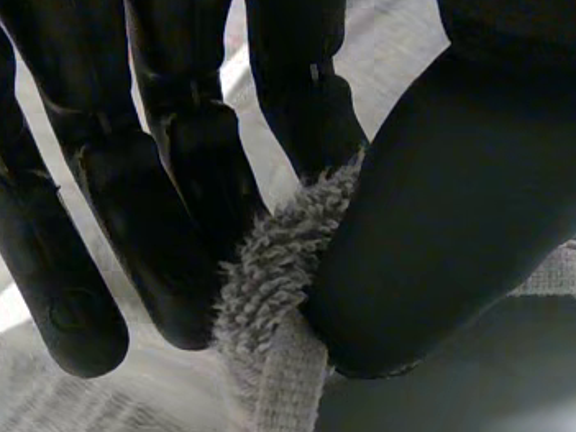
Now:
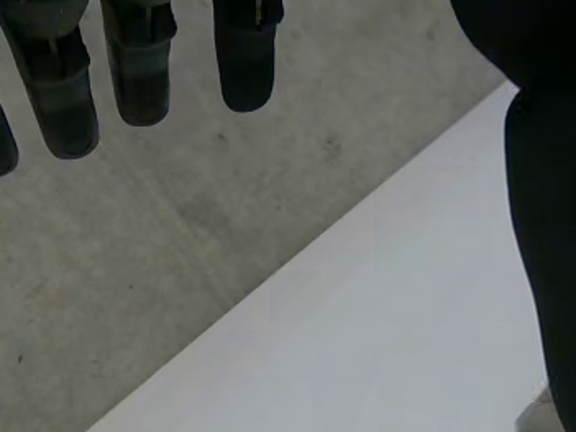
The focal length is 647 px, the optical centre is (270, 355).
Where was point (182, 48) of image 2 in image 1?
out of view
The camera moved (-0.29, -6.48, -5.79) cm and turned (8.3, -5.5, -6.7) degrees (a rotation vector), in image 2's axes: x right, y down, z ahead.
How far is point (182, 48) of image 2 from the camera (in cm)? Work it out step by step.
Match in image 1: out of view, so can't triangulate
Depth by eye ≈ 66.8 cm
